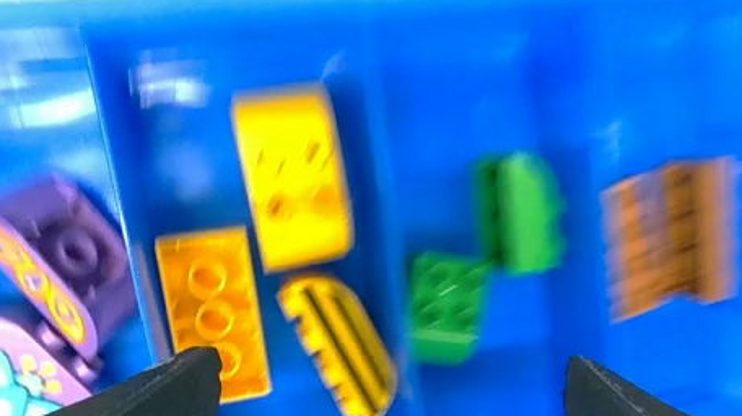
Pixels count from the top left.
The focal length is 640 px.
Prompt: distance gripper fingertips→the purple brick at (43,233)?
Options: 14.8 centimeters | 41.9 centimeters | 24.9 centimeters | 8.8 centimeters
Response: 14.8 centimeters

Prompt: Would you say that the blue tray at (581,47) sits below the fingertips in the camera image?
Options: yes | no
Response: no

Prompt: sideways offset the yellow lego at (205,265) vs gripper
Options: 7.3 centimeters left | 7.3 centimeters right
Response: 7.3 centimeters left

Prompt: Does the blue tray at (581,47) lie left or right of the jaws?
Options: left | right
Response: right

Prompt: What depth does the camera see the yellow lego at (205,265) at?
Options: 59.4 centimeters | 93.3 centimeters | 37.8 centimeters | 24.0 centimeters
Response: 24.0 centimeters

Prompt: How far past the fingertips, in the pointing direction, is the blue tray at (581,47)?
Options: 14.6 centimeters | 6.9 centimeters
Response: 14.6 centimeters

